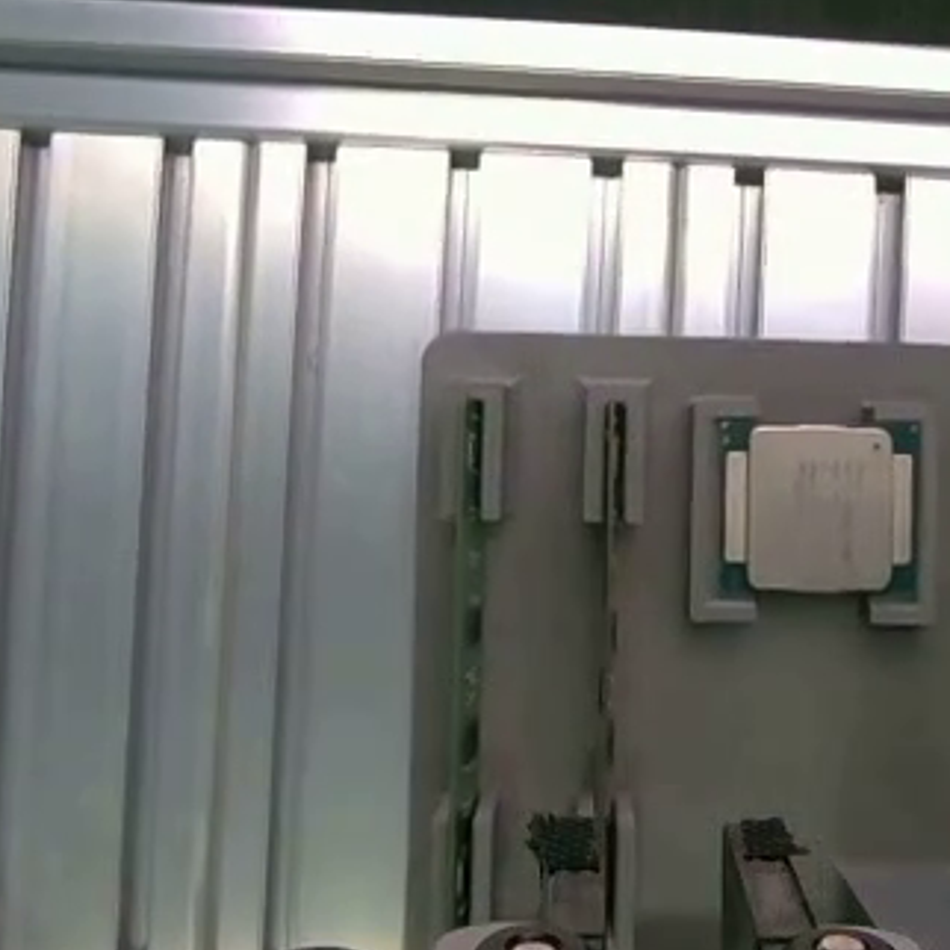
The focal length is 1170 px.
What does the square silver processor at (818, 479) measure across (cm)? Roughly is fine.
4 cm.
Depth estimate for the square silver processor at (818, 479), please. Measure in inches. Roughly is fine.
12 in.
